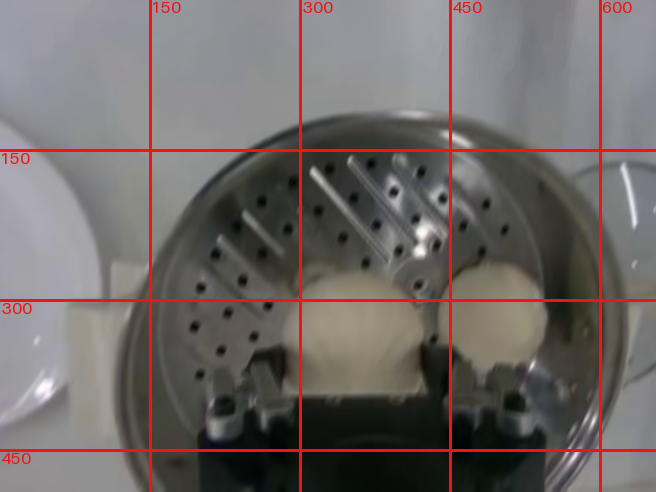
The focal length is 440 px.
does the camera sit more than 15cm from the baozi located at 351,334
yes

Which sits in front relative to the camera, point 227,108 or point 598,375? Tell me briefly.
Looks like point 598,375.

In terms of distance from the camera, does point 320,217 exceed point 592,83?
no

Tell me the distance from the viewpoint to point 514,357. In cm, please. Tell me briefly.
Approximately 28.8cm.

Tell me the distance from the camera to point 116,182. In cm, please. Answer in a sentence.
It's roughly 40.2cm from the lens.

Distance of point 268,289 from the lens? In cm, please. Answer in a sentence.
Point 268,289 sits about 29.6cm away.

